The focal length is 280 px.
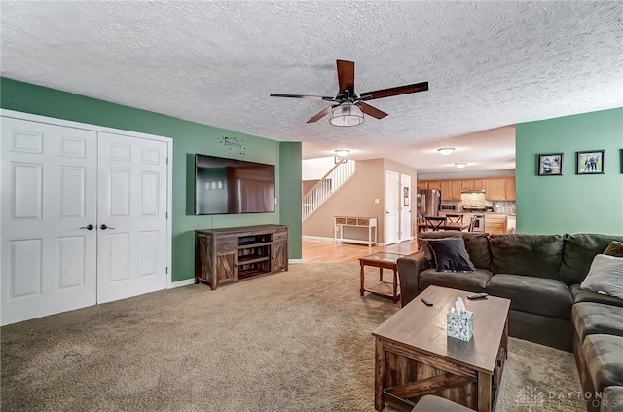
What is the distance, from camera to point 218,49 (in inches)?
89.4

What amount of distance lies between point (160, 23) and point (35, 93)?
2.21 m

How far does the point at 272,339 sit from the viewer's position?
2.61m

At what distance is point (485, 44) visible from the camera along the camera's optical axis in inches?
86.5

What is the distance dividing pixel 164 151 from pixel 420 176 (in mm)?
10026

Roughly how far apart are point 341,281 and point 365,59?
3194 millimetres

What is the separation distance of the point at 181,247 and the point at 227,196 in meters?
1.05

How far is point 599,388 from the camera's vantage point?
1.41 m

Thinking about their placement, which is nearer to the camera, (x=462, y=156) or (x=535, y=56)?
(x=535, y=56)

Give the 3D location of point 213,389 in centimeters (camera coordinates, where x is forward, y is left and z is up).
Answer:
(191, 66, -123)

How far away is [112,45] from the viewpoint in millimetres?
2225

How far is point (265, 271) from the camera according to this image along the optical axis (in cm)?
489

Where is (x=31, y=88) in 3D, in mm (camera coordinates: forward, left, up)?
(3018, 2982, 1255)

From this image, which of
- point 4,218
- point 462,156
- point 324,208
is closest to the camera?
point 4,218

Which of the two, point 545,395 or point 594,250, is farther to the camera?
point 594,250

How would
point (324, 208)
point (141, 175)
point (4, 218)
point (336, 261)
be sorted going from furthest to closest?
point (324, 208), point (336, 261), point (141, 175), point (4, 218)

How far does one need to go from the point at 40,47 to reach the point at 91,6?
942 millimetres

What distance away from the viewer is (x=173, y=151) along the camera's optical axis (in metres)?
4.18

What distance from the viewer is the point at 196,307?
3.41m

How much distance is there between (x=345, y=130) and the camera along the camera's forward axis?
190 inches

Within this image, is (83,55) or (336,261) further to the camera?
(336,261)

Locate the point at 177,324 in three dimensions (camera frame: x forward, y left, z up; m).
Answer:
(2.91, 1.37, -1.22)

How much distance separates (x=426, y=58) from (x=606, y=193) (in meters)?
3.39
